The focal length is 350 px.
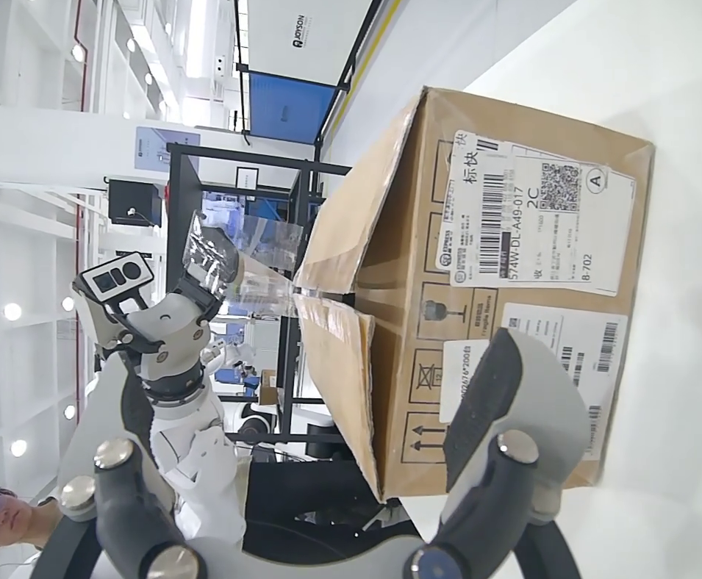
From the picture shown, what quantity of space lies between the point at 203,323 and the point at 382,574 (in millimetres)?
284

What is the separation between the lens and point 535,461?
71 mm

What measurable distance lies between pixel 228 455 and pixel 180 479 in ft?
0.19

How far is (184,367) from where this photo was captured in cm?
31.3

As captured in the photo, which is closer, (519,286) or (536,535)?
(536,535)

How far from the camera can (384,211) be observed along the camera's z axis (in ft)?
0.78

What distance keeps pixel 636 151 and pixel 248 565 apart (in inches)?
11.62

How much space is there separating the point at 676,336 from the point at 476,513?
223mm

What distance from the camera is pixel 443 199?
0.661 feet

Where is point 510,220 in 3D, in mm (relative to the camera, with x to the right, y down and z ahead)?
(92, -39, 212)

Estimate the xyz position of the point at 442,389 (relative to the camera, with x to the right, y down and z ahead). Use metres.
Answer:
(0.054, 0.060, 0.211)

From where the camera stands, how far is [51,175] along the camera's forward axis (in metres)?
3.37

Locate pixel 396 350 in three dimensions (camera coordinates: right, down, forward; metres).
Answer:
(0.027, 0.037, 0.210)

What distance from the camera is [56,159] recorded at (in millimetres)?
3360

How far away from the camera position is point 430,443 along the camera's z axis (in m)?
0.21

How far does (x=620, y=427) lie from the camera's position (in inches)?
9.27

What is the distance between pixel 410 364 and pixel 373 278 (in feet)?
0.23

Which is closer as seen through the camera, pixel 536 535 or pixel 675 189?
pixel 536 535

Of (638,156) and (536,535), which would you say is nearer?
(536,535)

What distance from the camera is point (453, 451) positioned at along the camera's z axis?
8.9cm

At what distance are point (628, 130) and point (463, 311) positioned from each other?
0.18 metres
